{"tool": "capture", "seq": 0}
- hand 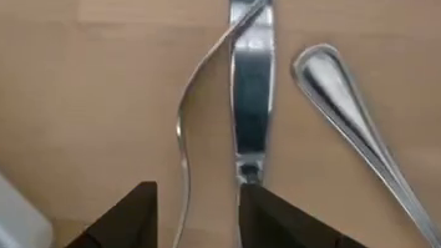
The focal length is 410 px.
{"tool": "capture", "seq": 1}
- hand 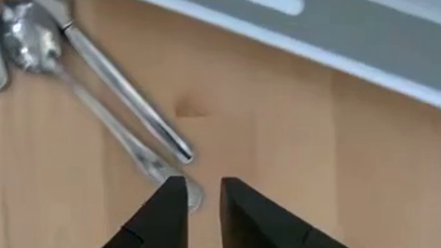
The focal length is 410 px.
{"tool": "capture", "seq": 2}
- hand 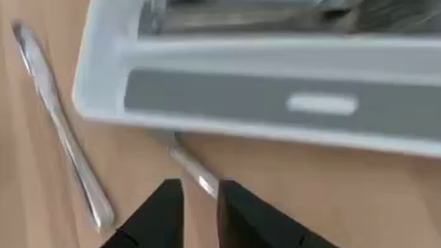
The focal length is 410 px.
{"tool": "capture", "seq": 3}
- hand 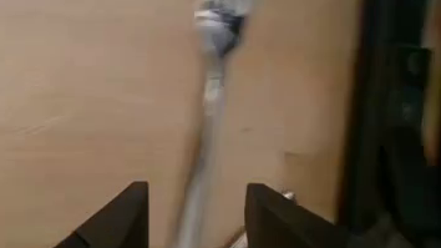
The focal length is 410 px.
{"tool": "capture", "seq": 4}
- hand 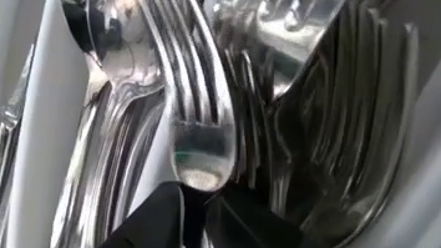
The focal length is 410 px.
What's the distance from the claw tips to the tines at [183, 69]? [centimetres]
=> 3.6 cm
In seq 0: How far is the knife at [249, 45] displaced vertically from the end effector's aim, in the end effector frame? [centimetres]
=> 2.9 cm up
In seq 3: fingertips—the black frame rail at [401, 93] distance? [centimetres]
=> 14.0 cm
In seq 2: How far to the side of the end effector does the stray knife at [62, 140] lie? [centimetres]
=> 9.4 cm to the left
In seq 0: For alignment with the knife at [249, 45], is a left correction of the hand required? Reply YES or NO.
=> NO
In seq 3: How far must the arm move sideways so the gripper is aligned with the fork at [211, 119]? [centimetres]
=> 1.1 cm to the right
